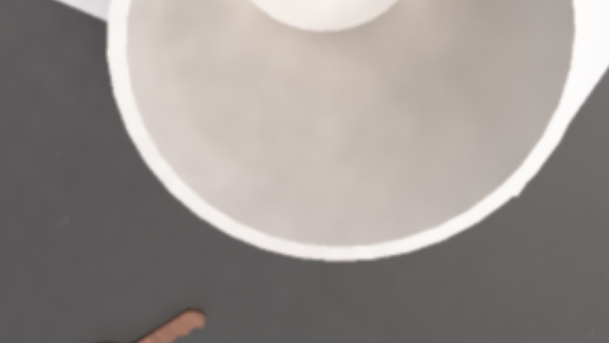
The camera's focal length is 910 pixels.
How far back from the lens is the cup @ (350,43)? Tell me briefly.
The estimated depth of the cup @ (350,43) from the camera is 23.8 centimetres.
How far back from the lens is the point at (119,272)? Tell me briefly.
The estimated depth of the point at (119,272) from the camera is 29.8 centimetres.
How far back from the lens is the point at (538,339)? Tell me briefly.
The estimated depth of the point at (538,339) from the camera is 31.6 centimetres.
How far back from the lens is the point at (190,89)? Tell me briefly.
The estimated depth of the point at (190,89) from the camera is 18.8 centimetres.
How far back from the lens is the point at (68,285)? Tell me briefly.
The estimated depth of the point at (68,285) from the camera is 30.0 centimetres.
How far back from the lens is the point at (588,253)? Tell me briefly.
The estimated depth of the point at (588,253) from the camera is 29.9 centimetres.
